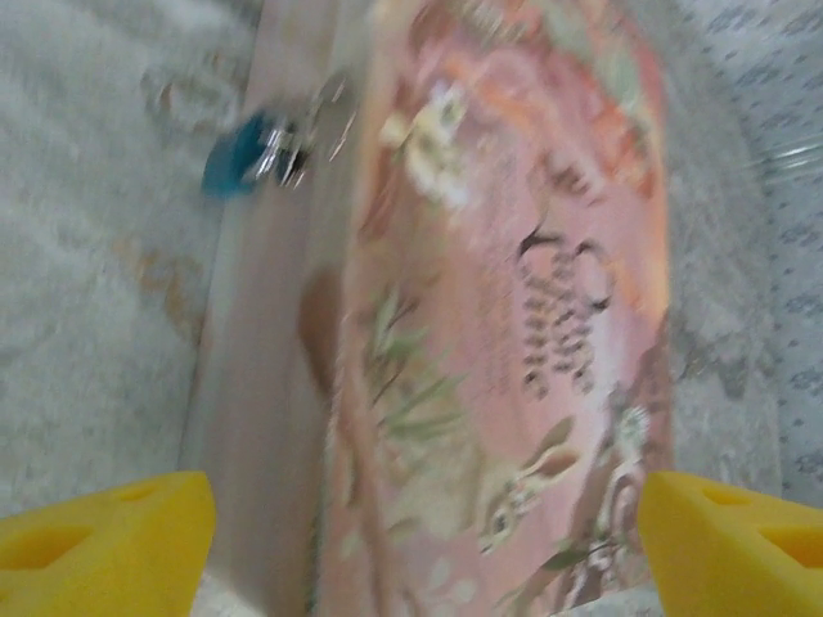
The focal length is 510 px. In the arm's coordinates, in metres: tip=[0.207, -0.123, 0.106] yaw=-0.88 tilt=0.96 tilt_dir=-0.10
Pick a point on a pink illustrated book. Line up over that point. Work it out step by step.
Pink illustrated book: at (515, 283)
Where the gripper would land: (367, 484)
Offset right in the image ~ 0.052 m
Offset up in the image ~ 0.048 m
Image right, in the arm's axes = (cos(yaw), sin(yaw)) = (cos(-0.88), sin(-0.88)) = (0.637, -0.771)
Image up, in the arm's axes = (-sin(yaw), cos(yaw)) = (0.771, 0.637)
Move = offset right * image right + offset up * image up = 0.052 * (0.637, -0.771) + 0.048 * (0.771, 0.637) = (0.070, -0.010) m
Target = tip + move = (0.207, -0.123) + (0.070, -0.010) = (0.277, -0.133) m
Distance to move = sqrt(0.070**2 + (-0.010)**2) = 0.071 m
Lined up to begin with (within 0.02 m)? 0.071 >= 0.02, so no
